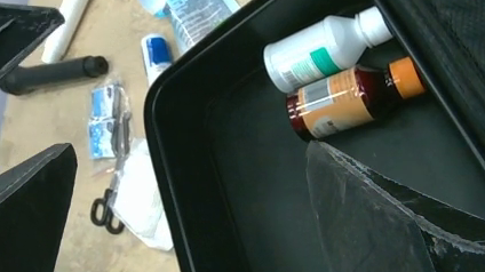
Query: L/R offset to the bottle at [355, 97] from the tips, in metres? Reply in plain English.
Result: 0.12 metres to the right, more or less.
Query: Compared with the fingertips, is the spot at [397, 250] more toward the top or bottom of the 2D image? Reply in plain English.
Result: The spot at [397, 250] is closer to the bottom edge than the fingertips.
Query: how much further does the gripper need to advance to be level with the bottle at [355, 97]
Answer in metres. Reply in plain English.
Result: Roughly 0.13 metres.
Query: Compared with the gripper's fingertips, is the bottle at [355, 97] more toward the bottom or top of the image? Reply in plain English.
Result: The bottle at [355, 97] is nearer the top of the image than the gripper's fingertips.
